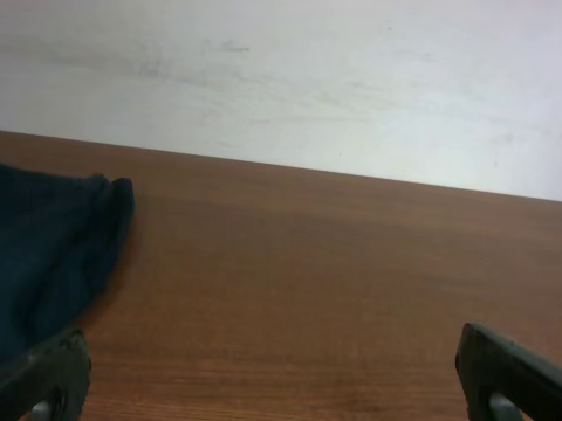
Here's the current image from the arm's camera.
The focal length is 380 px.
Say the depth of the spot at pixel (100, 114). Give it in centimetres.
That's 57.6 cm.
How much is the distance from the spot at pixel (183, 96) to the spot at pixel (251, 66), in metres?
That's roughly 0.112 m.
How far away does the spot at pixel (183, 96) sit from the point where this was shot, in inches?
The spot at pixel (183, 96) sits about 22.5 in away.
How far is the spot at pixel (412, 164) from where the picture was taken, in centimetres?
Its depth is about 63.6 cm.
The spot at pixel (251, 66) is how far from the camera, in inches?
21.8 in or so.
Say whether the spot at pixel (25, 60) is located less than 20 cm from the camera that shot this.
no
